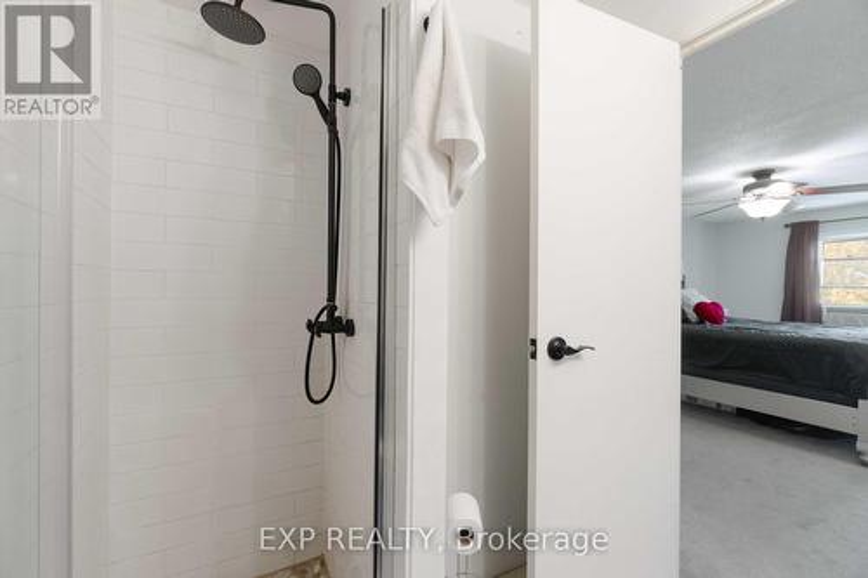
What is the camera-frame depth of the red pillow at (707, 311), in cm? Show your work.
Edge pixels: (693, 311), (725, 311)
True size across the view ≈ 32.0 cm
Size in the image = 725 - 693 = 32 px
Focal length ≈ 370 px
Depth = focal length · true size / size in the image = 370 · 32.0 / 32 = 370.0 cm
